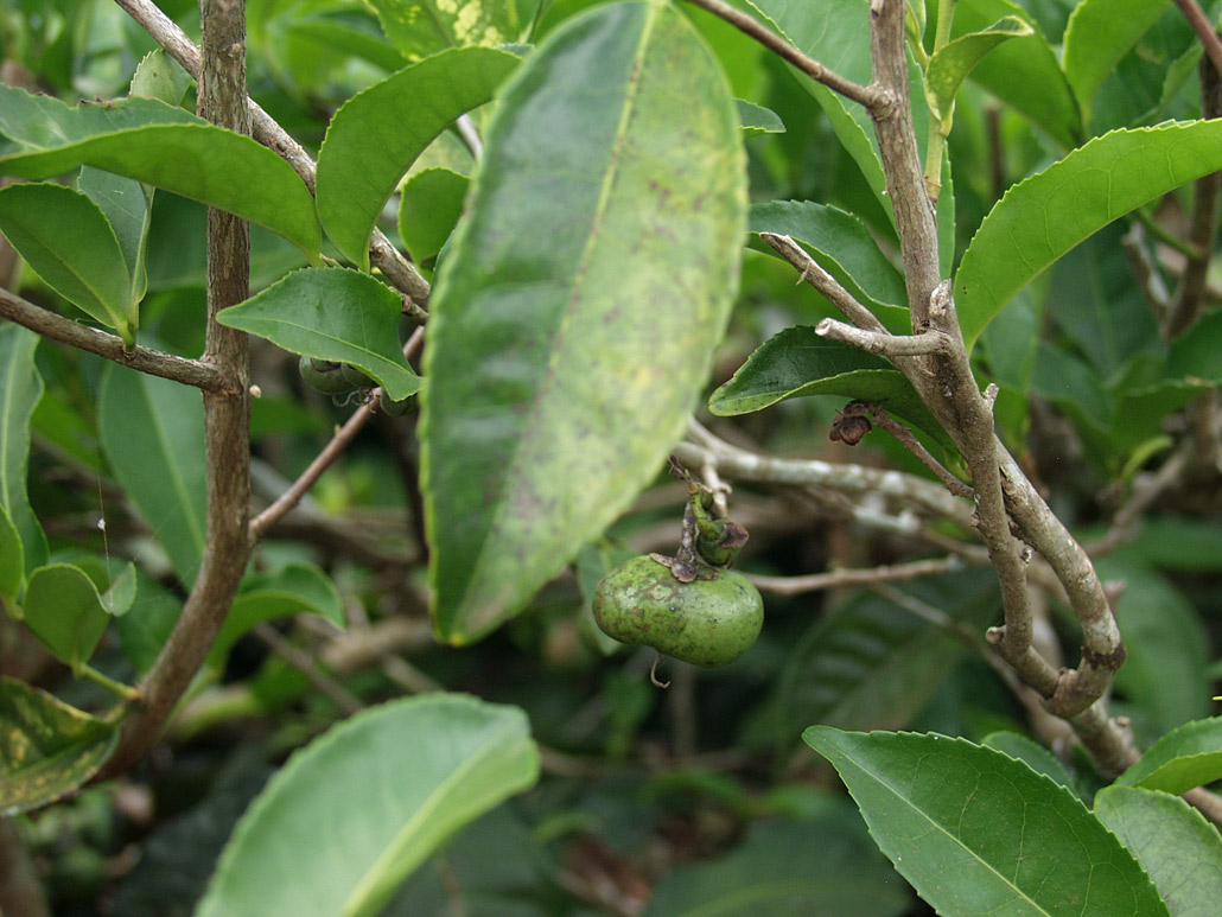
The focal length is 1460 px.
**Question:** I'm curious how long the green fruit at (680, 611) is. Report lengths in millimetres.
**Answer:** 21

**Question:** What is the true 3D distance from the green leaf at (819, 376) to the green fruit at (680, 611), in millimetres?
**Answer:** 33

